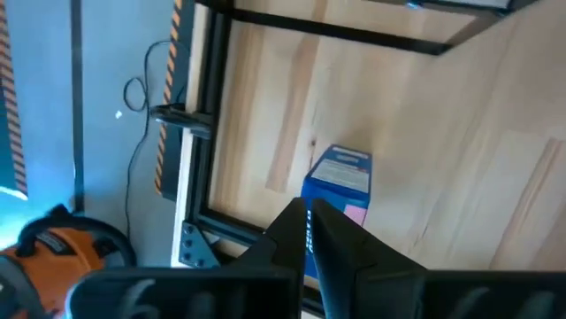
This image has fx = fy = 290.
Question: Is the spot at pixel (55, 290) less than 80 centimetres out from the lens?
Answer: no

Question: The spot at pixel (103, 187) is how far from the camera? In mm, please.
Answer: 1610 millimetres

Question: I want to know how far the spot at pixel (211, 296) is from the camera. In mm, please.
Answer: 35 millimetres

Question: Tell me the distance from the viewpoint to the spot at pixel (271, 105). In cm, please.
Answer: 30.7 centimetres

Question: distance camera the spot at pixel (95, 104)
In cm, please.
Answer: 149.6 centimetres

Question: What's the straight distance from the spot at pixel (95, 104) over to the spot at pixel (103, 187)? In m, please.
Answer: 0.463 metres

